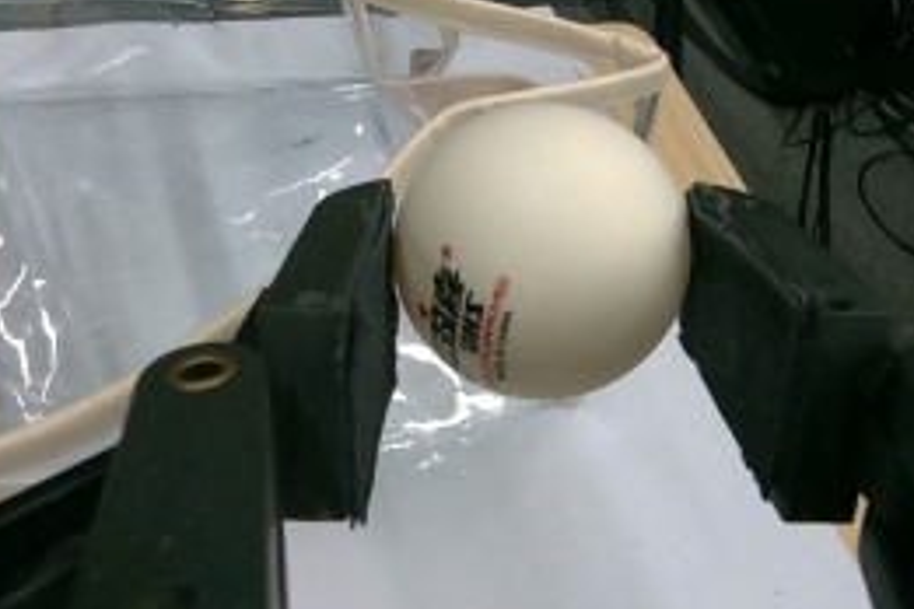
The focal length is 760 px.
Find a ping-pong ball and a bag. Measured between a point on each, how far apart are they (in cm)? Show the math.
Ping-pong ball: pixel (544, 239), depth ≈ 8.4 cm
Bag: pixel (61, 106), depth ≈ 36.5 cm
Gap in the image plane ≈ 21.4 cm
Depth gap = 36.5 − 8.4 = 28.1 cm
Straight-line distance = √(gap in the image plane² + depth gap²) = √(21.4² + 28.1²) = 35.3 cm
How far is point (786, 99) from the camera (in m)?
1.592
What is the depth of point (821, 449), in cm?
7.4
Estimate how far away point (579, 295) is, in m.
0.084
